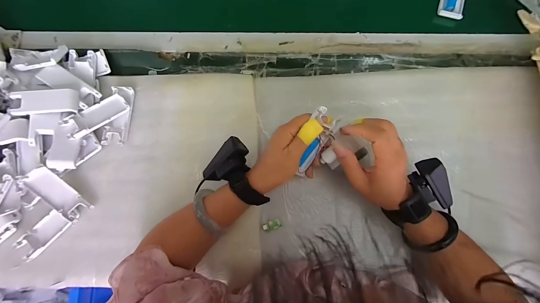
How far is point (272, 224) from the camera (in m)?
0.375
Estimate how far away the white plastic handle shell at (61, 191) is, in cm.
37.8
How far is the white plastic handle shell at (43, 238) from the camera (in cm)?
37.8
